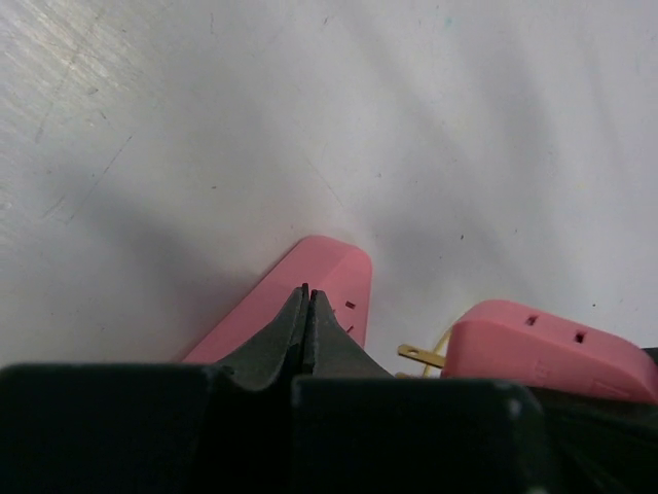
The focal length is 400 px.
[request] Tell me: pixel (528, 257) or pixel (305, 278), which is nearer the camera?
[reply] pixel (305, 278)
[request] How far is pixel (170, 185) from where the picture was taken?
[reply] 6.3 inches
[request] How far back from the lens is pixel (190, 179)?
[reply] 6.5 inches
